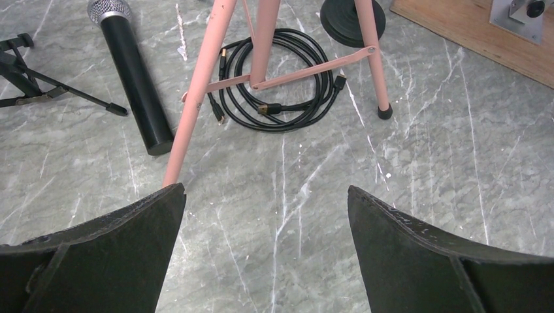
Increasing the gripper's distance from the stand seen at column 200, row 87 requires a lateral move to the right.
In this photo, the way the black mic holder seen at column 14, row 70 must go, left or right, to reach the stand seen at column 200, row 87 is right.
